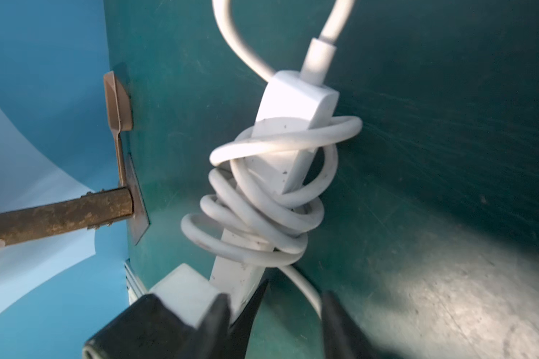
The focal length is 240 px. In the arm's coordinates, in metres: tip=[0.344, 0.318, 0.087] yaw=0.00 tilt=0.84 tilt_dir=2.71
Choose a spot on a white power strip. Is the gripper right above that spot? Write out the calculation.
White power strip: pixel (292, 128)
Going straight down, the gripper lands at: (360, 250)
Offset right in the picture ≈ -0.008 m
Offset up in the picture ≈ 0.067 m
Picture right, in the arm's axes = (cos(yaw), sin(yaw)) = (cos(0.00), sin(0.00)) = (1.000, 0.000)
Picture up, in the arm's axes = (-sin(yaw), cos(yaw)) = (0.000, 1.000)
Move = offset right × picture right + offset up × picture up = -0.008 × (1.000, 0.000) + 0.067 × (0.000, 1.000) = (-0.008, 0.067) m
New position = tip + move = (0.344, 0.318) + (-0.008, 0.067) = (0.336, 0.385) m
Distance to move = √((-0.008)² + 0.067²) = 0.067 m
Lined up (within 0.02 m)? 0.067 ≥ 0.02, so no
